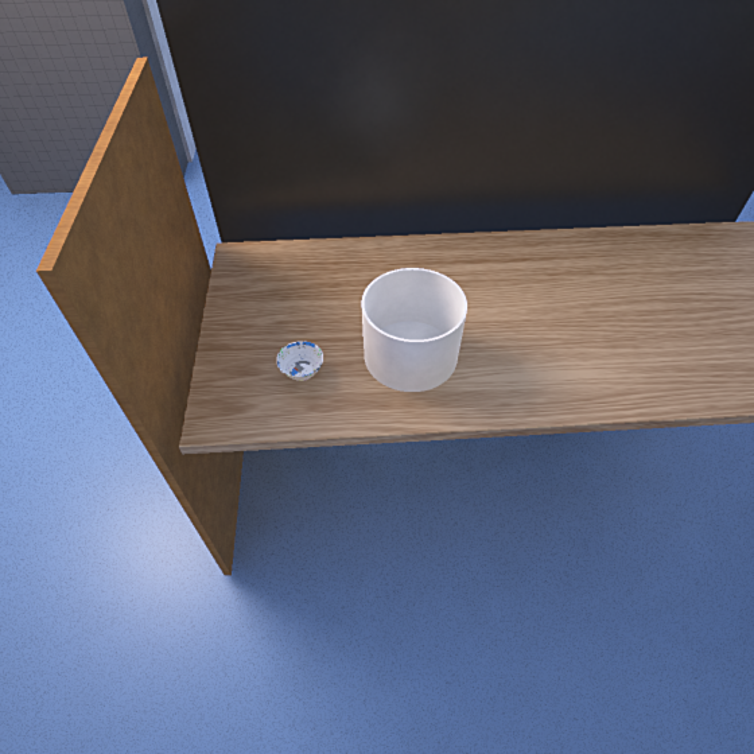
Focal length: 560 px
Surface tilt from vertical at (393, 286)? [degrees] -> 1
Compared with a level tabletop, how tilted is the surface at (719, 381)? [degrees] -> 0
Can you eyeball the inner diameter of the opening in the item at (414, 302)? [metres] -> 0.199
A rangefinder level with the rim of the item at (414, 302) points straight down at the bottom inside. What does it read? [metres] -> 0.152
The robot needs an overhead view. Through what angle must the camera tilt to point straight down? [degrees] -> 39
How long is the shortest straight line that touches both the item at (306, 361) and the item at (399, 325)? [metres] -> 0.088
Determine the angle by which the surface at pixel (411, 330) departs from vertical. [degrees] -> 90
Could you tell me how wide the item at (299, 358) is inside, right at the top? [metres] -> 0.094
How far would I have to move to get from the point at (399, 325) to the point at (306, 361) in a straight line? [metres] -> 0.232
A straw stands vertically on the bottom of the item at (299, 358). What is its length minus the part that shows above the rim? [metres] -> 0.044
